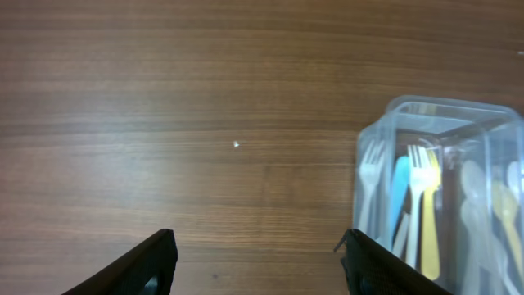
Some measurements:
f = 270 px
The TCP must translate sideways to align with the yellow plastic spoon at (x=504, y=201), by thirty-one centimetres to the right.
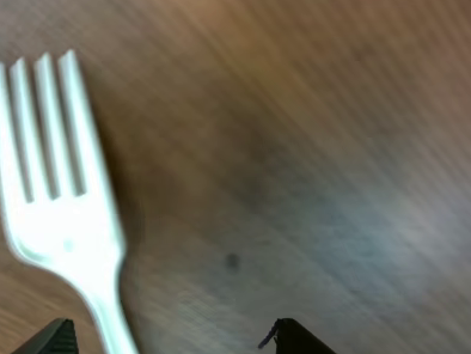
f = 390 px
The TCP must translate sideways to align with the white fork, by three centimetres to the left.
